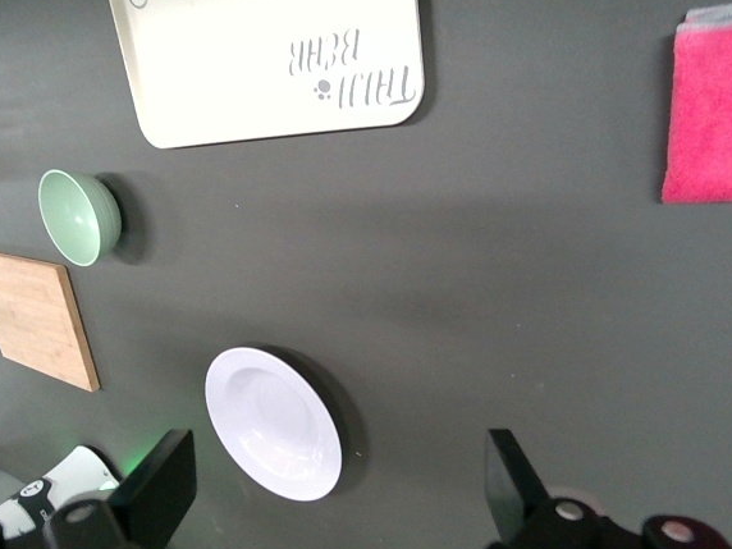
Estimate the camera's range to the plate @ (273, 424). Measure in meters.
0.660 meters
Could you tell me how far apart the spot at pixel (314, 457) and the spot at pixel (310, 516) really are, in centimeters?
14.0 centimeters
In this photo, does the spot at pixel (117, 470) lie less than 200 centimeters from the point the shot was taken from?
Yes
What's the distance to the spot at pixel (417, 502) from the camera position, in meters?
0.584 meters
